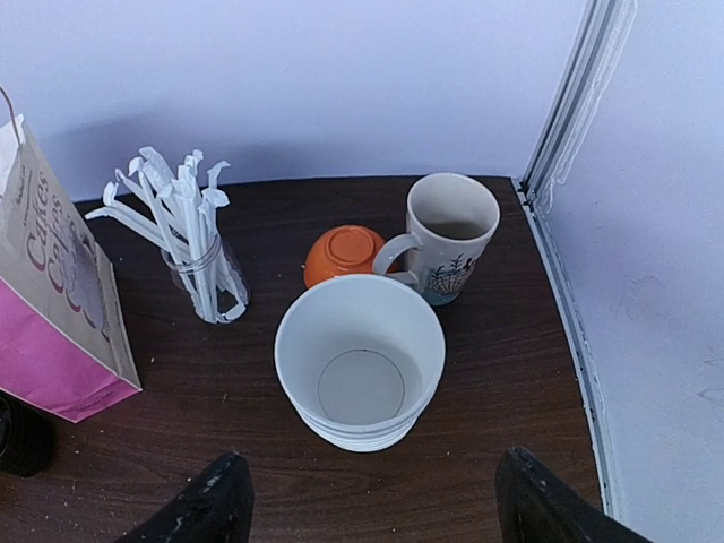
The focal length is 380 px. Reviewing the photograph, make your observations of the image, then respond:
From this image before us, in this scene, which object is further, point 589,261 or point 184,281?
point 589,261

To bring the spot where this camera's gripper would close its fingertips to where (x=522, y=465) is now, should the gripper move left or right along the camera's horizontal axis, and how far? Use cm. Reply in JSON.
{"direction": "right", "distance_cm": 3.5}

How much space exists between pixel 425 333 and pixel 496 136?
17.14 inches

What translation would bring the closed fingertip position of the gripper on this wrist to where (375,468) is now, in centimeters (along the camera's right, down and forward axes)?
(0.6, 14.9, 26.2)

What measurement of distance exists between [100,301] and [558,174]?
2.174 ft

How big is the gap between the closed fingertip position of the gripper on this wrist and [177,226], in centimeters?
28.9

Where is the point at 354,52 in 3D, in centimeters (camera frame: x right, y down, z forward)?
(-1.6, -26.6, 42.2)

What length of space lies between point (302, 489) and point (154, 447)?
17.4cm

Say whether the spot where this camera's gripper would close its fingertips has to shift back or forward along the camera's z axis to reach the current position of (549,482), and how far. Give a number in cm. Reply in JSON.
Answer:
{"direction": "back", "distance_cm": 2.1}

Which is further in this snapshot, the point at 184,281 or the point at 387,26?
the point at 387,26

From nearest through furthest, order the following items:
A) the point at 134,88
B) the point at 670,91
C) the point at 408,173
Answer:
the point at 670,91, the point at 134,88, the point at 408,173

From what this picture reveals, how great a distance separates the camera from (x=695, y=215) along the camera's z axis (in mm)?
277

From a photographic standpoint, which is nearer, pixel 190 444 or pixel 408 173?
pixel 190 444

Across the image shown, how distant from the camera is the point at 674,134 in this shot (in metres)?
0.291

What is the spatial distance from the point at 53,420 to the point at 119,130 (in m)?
0.422

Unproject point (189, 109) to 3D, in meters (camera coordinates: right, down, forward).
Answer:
(-0.248, -0.221, 0.464)

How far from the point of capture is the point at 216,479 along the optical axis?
0.075 metres

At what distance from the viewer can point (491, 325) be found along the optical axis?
447 mm

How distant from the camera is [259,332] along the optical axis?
435 millimetres

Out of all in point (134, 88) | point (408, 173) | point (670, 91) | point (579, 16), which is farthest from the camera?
point (408, 173)

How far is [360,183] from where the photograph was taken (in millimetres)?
574

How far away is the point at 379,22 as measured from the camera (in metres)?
0.389

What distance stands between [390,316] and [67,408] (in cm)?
38.3

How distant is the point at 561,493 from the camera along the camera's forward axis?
0.214ft

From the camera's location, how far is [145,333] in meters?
0.426

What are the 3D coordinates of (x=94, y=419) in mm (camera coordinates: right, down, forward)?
(-331, 183, 359)

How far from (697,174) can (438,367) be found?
1.078ft
